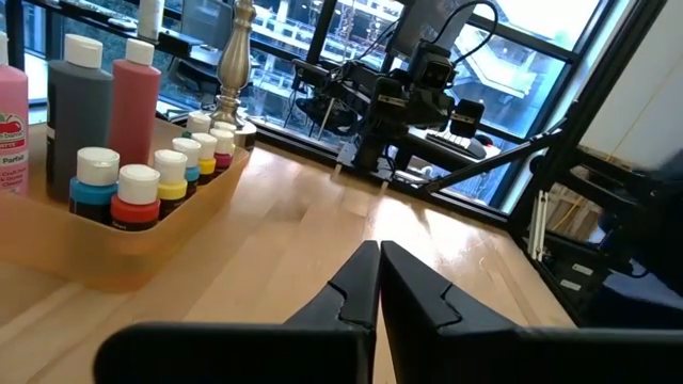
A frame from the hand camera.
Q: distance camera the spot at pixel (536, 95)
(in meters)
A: 3.432 m
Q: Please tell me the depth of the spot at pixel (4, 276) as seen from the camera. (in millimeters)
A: 260 mm
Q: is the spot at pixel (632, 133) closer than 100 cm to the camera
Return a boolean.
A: false
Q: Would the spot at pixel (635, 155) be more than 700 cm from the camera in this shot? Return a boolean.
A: false
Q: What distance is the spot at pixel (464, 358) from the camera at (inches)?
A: 1.9 in
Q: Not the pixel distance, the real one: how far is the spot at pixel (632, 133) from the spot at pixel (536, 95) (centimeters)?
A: 88.1 cm
